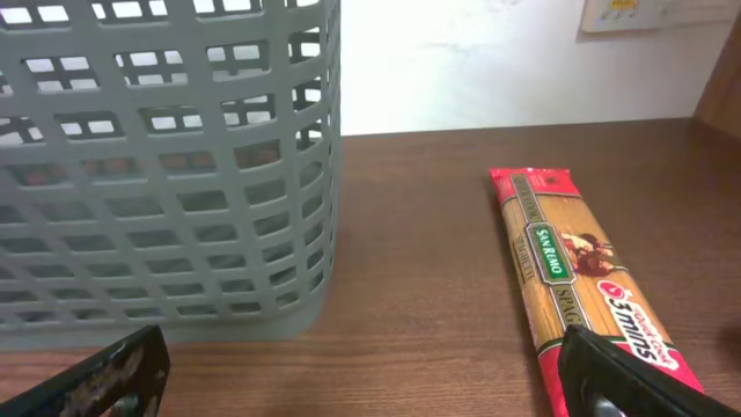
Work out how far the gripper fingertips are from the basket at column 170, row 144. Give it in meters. 0.135 meters
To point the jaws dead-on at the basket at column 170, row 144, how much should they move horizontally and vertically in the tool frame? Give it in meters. 0.091 meters left; 0.026 meters up
